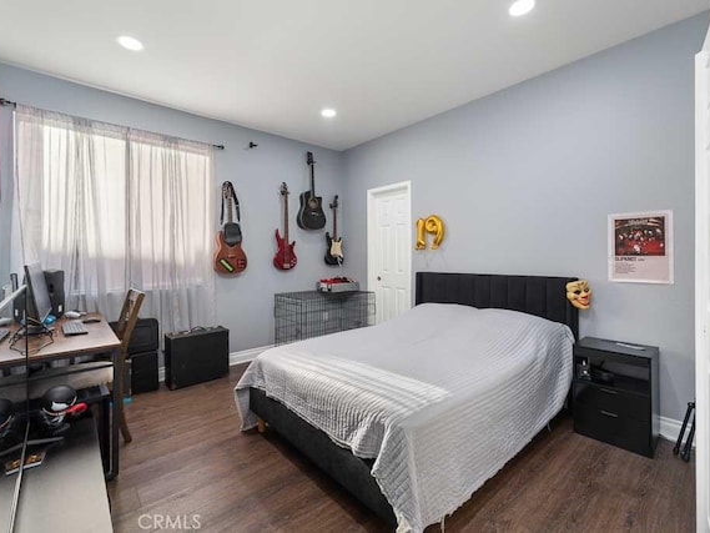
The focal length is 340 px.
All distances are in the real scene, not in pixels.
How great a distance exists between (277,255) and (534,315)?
9.28 ft

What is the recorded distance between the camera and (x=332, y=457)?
5.61ft

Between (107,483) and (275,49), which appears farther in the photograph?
(275,49)

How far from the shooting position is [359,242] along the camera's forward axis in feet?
15.2

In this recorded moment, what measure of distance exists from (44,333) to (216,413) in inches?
50.0

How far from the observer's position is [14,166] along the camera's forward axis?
260 centimetres

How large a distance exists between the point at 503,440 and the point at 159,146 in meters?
3.73

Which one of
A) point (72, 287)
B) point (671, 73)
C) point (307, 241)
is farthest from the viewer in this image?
point (307, 241)

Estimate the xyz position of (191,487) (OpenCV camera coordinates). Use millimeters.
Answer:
(-886, 1194, 1829)

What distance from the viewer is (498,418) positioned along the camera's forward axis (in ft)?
5.95

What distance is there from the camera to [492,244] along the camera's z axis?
3.22 metres

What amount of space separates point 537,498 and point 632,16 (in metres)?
2.90

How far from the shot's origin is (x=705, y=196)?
4.51ft

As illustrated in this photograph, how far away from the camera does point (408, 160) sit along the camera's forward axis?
397cm

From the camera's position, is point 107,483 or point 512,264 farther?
point 512,264

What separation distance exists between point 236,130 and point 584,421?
4.18 m

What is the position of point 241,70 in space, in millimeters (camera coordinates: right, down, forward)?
(-917, -1578, 2733)

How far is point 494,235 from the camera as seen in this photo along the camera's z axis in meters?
3.20

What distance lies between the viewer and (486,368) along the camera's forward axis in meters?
1.98

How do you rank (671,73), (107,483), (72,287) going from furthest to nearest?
(72,287) > (671,73) > (107,483)

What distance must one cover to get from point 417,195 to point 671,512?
307 cm

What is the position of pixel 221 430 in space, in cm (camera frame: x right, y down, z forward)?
(-96, 117, 244)

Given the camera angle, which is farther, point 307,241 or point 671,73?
point 307,241
